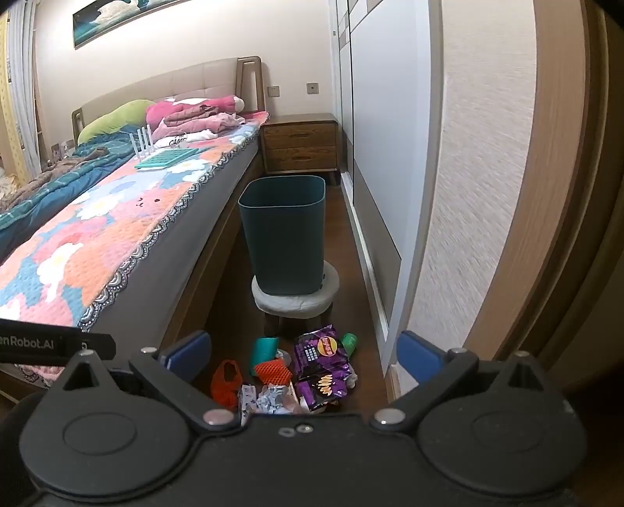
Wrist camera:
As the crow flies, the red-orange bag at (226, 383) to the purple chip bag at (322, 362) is 270 mm.
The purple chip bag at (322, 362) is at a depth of 726 mm.
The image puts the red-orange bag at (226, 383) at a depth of 728 mm.
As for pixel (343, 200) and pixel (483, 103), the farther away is pixel (343, 200).
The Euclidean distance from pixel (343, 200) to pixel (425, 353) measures 1628 mm.
